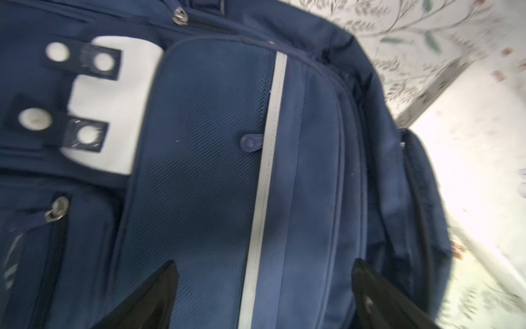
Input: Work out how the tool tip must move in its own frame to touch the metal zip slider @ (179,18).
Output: Left: 74 millimetres; up: 123 millimetres; forward: 145 millimetres.
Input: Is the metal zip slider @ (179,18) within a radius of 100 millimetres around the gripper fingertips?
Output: No.
